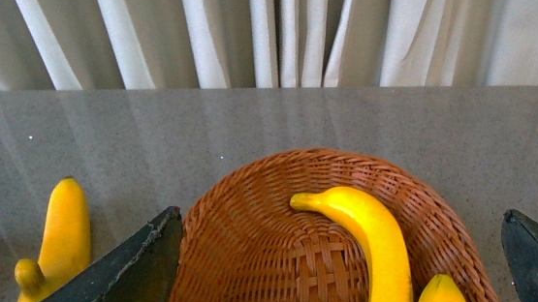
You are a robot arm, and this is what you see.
Test item: indicate whether the wicker basket near 243,285 is located left or right of the gripper. Answer in JSON.
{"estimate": "left"}
What forward distance along the tool axis separates the fingertips from the wicker basket near 243,285, in mm? Answer in JSON.
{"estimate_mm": 140}
wrist cam: the wicker basket near 243,285 above or below the jaws' center line, how far
Report lengths in mm. Answer in JSON. Use signs: + is down.
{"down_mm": 203}
